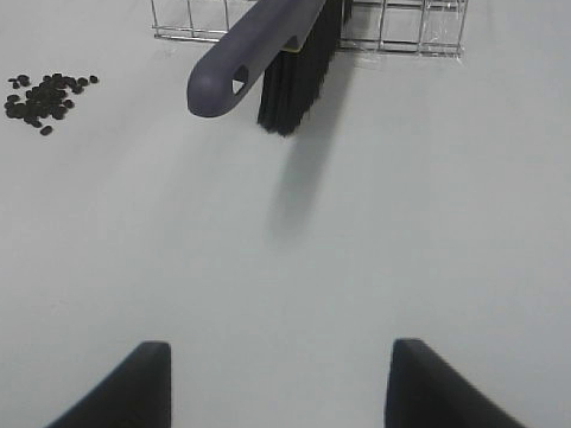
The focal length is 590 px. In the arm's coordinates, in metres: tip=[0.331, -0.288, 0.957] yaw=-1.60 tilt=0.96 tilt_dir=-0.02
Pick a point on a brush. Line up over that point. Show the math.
Brush: at (266, 30)
Where the gripper would land: below the image
Gap right in the image ~ -0.005 m
Gap up in the image ~ 0.258 m
Image right, in the arm's axes = (cos(yaw), sin(yaw)) = (cos(-1.60), sin(-1.60)) = (-0.029, -1.000)
Image up, in the arm's axes = (-sin(yaw), cos(yaw)) = (1.000, -0.029)
Move = gap right * image right + gap up * image up = -0.005 * (-0.029, -1.000) + 0.258 * (1.000, -0.029) = (0.258, -0.002) m
New position = tip + move = (0.331, -0.288) + (0.258, -0.002) = (0.589, -0.290) m
Distance to move = sqrt(0.258**2 + (-0.002)**2) = 0.258 m
Already lined up (within 0.02 m)? 0.258 >= 0.02, so no
